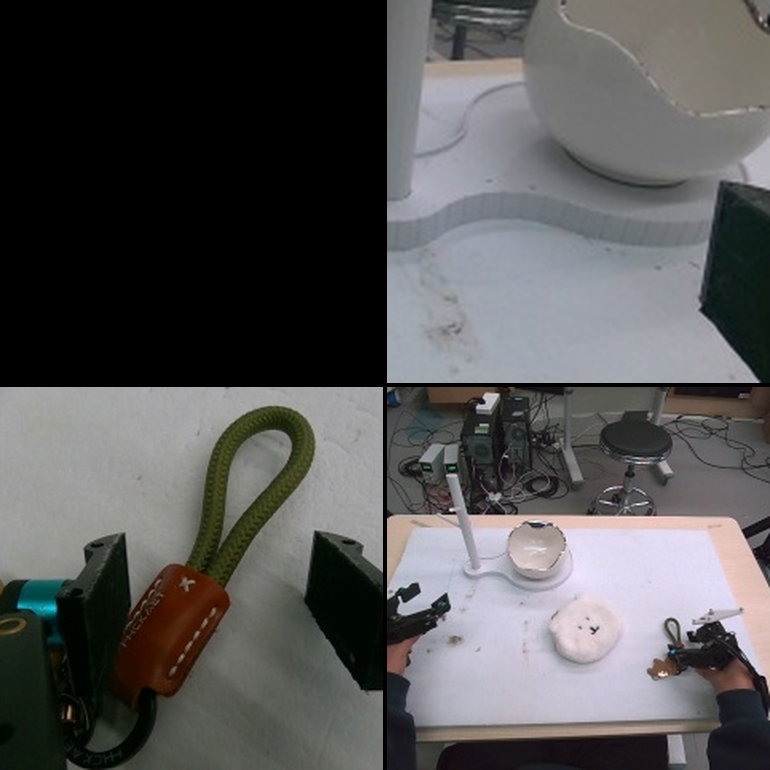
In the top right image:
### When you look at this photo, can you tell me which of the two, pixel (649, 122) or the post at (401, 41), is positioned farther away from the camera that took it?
The farther one is pixel (649, 122).

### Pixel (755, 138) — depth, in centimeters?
It's roughly 29.6 cm from the lens.

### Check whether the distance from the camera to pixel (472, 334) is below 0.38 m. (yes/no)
yes

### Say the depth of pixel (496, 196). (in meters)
About 0.279 m from the camera.

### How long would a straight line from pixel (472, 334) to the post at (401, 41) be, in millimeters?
Around 117 mm, point to point.

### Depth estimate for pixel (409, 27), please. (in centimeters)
That's 21.5 cm.

